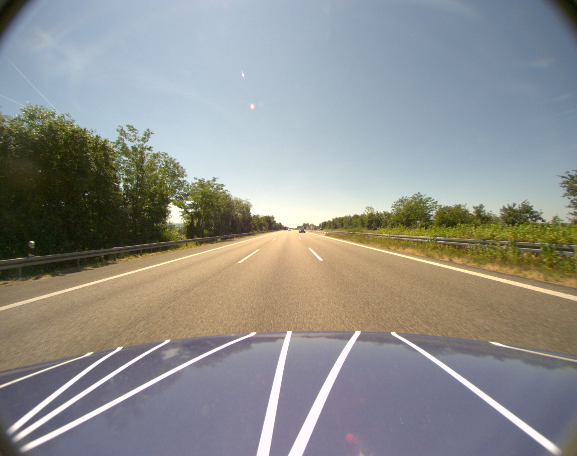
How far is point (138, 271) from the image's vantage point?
8.91m

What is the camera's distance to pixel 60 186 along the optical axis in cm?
1085

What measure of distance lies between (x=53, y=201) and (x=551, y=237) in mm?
21737

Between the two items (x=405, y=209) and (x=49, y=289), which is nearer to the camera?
(x=49, y=289)

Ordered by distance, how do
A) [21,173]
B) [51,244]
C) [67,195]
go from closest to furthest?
1. [21,173]
2. [51,244]
3. [67,195]

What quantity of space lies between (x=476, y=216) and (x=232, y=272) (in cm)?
4659

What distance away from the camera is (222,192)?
33611 millimetres

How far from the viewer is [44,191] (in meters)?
11.1

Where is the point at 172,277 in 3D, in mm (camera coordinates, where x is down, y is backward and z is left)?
(1718, -7322, 4231)

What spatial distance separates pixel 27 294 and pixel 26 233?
22.1 feet

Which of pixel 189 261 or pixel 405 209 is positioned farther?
pixel 405 209

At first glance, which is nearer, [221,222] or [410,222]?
[221,222]

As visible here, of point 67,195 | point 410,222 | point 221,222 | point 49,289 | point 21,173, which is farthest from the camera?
point 410,222

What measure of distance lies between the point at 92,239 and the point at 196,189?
62.4ft

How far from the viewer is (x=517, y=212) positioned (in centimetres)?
2903

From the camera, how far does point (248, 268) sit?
859 cm

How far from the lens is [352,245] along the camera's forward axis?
54.7ft

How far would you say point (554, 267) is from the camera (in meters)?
5.56

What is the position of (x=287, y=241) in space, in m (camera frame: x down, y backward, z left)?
(1.33, -24.99, 0.26)

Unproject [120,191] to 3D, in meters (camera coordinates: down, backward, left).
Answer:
(-2.84, -14.69, 12.28)

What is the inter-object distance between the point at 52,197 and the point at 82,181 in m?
2.17

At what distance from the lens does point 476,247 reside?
8625mm

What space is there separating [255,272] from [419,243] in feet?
29.9
